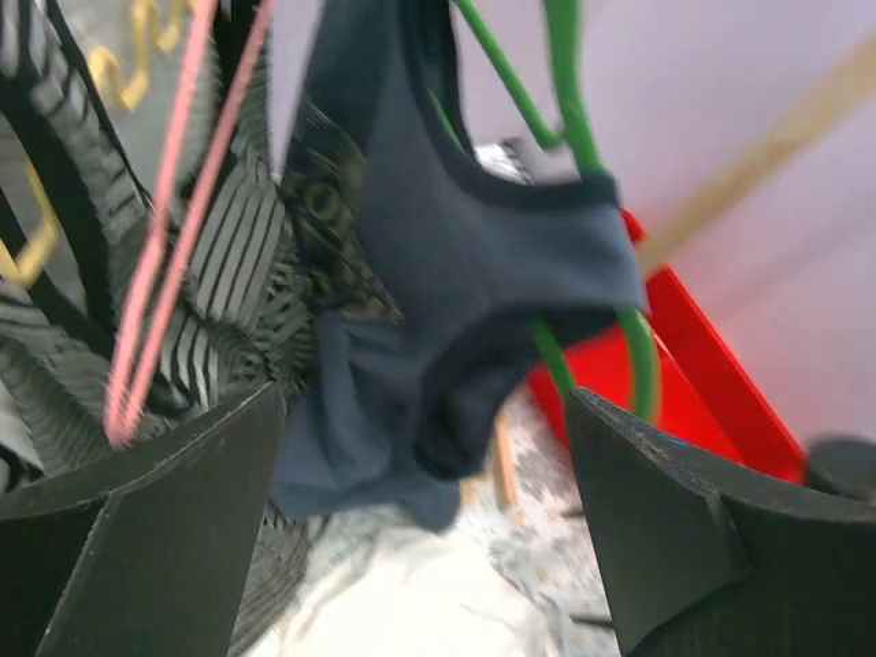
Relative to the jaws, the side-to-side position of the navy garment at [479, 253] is 2.7 cm to the right.
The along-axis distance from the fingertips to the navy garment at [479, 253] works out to 12.1 cm.
